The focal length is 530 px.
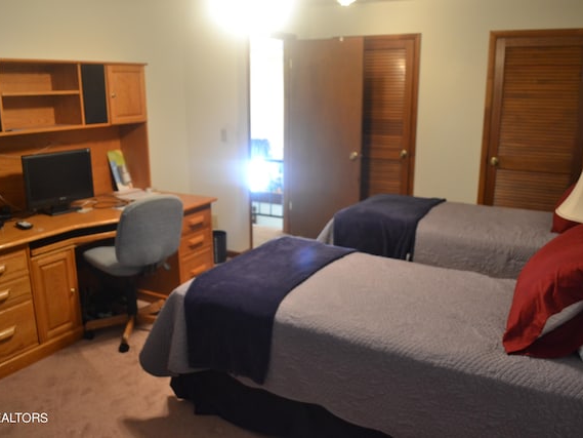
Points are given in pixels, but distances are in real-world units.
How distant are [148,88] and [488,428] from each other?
3.56 meters

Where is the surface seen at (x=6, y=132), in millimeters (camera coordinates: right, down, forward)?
(-1636, -494, 3021)

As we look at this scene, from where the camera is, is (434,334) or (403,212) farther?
(403,212)

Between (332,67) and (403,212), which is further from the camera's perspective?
(332,67)

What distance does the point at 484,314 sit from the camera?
212cm

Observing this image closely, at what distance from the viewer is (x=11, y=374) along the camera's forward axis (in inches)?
113

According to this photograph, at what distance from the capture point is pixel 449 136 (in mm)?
4532

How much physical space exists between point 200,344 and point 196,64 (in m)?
2.95

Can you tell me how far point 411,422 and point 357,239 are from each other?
6.05 feet

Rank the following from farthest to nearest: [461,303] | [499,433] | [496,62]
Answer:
1. [496,62]
2. [461,303]
3. [499,433]

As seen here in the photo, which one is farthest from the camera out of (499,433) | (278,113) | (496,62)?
(278,113)

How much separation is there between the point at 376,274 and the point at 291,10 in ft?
10.4

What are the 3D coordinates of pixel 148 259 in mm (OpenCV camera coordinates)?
(-854, 238, 3144)

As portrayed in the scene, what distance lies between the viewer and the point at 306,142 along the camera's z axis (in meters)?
5.06

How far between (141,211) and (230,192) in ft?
5.84

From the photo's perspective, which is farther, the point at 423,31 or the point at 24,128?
the point at 423,31

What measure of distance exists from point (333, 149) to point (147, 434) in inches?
124

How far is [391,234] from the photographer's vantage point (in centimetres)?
349

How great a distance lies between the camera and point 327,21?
4.82 m

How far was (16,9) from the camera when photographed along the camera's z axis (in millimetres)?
3218

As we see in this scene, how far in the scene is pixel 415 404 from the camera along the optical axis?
74.1 inches

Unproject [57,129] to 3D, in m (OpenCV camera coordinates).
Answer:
(-1.48, -0.56, 3.33)

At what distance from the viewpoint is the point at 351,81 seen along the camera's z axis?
469 centimetres
